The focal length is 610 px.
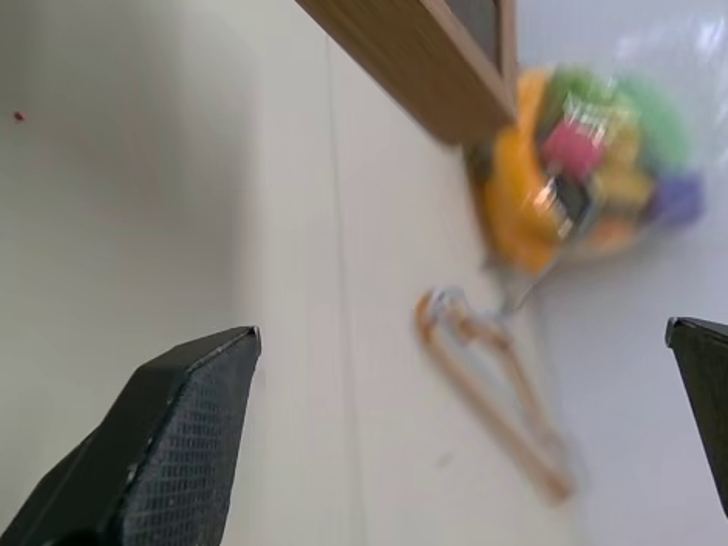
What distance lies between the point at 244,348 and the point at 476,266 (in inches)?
15.90

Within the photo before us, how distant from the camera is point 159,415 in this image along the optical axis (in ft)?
0.23

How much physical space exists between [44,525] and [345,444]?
0.20 metres

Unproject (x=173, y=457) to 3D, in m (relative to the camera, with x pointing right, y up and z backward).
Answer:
(-0.021, -0.021, -0.069)

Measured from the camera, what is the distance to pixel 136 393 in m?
0.07

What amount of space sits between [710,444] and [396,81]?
9.8 cm

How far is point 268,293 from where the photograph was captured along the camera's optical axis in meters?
0.23

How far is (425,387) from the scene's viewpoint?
13.20 inches

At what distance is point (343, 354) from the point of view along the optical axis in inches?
10.54

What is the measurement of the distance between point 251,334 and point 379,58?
0.07 meters

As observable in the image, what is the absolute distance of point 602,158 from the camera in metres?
0.50

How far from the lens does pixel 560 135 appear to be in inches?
19.58

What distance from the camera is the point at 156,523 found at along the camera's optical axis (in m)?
0.06

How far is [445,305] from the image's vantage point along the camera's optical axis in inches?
15.16

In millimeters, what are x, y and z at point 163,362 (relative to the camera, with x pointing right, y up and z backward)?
(-26, -12, -81)

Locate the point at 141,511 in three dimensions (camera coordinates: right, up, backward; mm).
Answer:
(-22, -24, -62)
